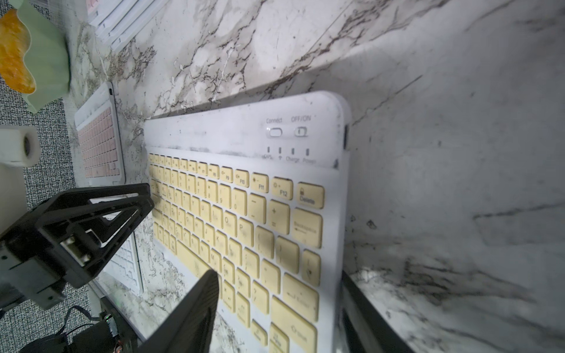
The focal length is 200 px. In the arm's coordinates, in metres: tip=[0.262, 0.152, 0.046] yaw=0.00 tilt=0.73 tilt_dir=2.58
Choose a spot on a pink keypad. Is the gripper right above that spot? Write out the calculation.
Pink keypad: at (97, 141)
Where the gripper would land: (283, 278)
Offset right in the image ≈ -0.437 m
Offset up in the image ≈ 0.072 m
Image right, in the arm's axes = (cos(yaw), sin(yaw)) = (cos(0.00), sin(0.00)) = (1.000, 0.000)
Image up, in the arm's axes = (-sin(yaw), cos(yaw)) = (0.000, 1.000)
Move = offset right × image right + offset up × image up = -0.437 × (1.000, 0.000) + 0.072 × (0.000, 1.000) = (-0.437, 0.072) m
Target = tip + move = (0.262, 0.152) + (-0.437, 0.072) = (-0.175, 0.224) m
Distance to move = √((-0.437)² + 0.072²) = 0.443 m
Lined up (within 0.02 m)? 0.443 ≥ 0.02, so no
